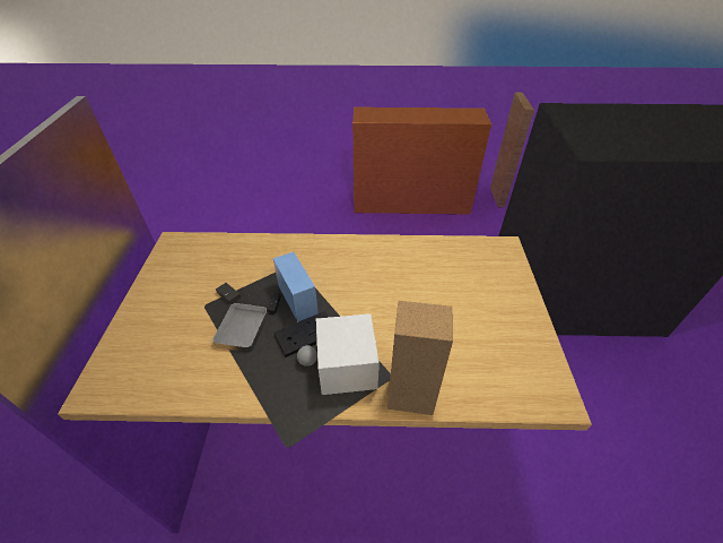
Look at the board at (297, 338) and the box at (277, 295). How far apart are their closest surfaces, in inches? 2.1 inches.
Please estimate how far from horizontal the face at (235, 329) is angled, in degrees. 0°.
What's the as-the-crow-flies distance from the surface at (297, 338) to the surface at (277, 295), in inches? 5.4 inches.
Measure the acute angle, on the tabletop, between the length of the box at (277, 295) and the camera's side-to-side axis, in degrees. 85°.
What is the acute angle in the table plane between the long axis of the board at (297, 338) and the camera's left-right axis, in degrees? 29°.
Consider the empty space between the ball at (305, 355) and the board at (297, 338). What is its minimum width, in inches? 0.5 inches.
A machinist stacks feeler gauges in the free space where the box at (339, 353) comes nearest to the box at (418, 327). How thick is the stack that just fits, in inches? 0.9 inches.
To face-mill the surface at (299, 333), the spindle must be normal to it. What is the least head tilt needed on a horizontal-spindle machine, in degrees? 90°.
